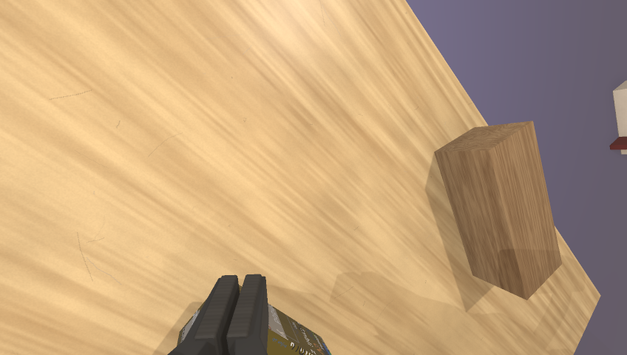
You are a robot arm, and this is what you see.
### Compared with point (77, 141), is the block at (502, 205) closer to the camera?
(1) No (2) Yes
1

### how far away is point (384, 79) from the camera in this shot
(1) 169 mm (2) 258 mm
1

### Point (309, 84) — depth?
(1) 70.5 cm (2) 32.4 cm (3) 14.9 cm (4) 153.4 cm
3

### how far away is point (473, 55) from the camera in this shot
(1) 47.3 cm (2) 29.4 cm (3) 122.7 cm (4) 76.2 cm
3

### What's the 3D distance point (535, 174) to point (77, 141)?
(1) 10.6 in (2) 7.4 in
1

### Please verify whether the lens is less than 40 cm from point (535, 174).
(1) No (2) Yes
2

